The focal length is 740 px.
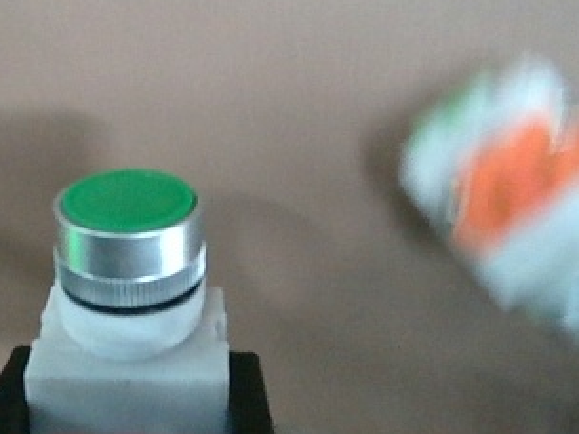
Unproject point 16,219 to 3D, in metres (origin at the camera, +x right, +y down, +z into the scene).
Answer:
(-0.068, 0.001, 0.178)

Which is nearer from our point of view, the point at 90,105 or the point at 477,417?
the point at 90,105

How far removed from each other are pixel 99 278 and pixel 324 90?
0.259 feet

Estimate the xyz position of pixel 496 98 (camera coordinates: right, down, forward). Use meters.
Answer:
(0.048, -0.028, 0.179)

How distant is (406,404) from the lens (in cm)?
22.0

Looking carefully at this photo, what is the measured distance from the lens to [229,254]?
19.2 centimetres

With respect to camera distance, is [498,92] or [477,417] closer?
[498,92]

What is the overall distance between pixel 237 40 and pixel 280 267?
61 millimetres

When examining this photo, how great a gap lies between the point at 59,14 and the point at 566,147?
0.116 metres

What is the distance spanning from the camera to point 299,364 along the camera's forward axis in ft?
0.685

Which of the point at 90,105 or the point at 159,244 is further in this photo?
the point at 90,105

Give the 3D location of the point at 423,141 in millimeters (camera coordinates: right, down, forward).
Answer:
(32, -18, 183)

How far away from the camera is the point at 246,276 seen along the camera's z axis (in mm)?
196

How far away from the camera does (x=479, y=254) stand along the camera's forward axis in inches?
6.86

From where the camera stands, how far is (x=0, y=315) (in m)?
0.187

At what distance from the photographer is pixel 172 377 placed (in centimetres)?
13.1

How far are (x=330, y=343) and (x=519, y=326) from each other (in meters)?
0.052

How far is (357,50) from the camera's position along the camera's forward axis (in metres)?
0.178

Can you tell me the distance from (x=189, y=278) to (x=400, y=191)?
78mm

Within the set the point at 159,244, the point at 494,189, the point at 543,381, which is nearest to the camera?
the point at 159,244

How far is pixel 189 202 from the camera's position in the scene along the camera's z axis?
0.445 ft

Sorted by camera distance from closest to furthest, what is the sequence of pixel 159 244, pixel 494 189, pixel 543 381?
pixel 159 244 < pixel 494 189 < pixel 543 381
